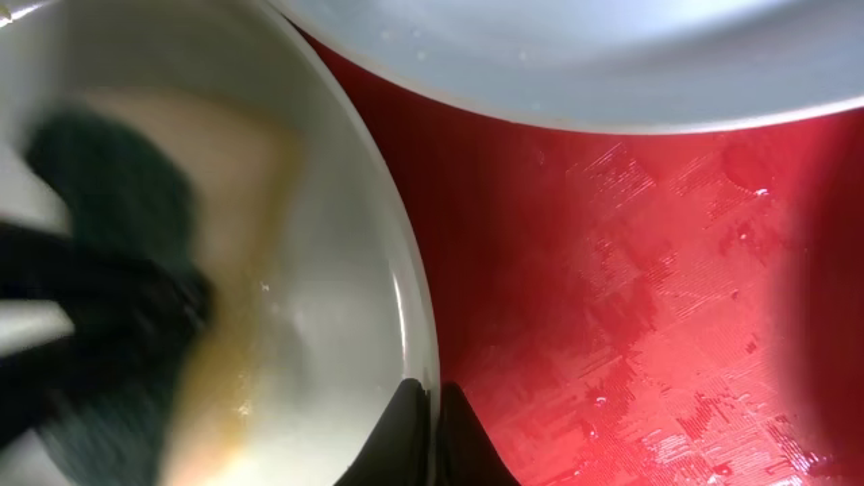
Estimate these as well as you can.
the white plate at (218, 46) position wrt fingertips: 4.5 centimeters to the left, 7.0 centimeters up, 3.1 centimeters forward
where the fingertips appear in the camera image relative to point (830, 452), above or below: above
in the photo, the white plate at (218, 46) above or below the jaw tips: above
